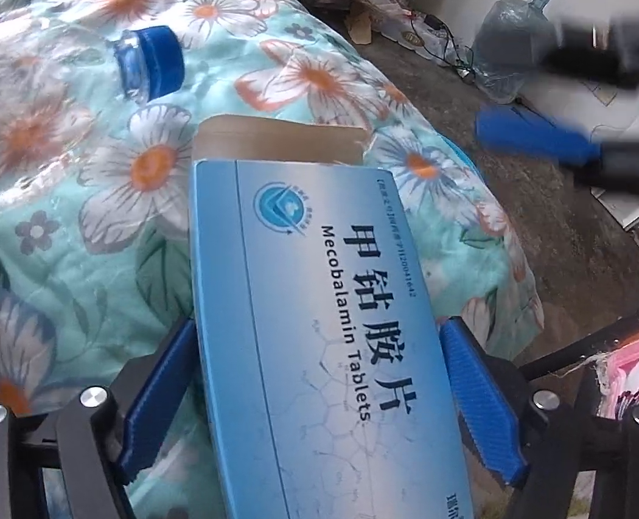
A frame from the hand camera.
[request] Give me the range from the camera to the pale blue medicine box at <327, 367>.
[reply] approx. 0.095 m
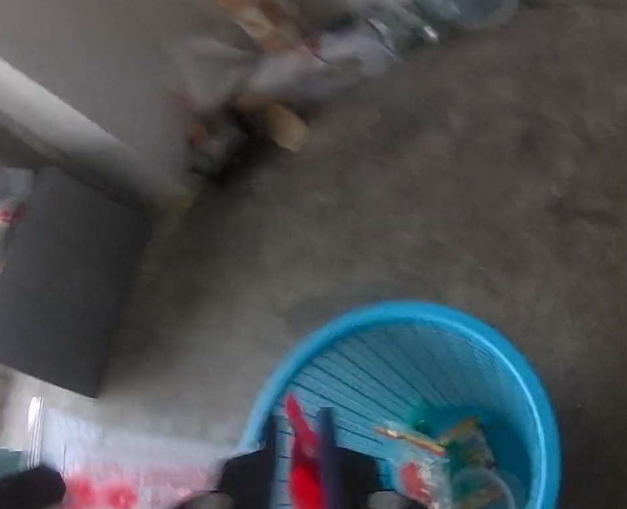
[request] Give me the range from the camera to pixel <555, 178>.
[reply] approx. 0.525 m
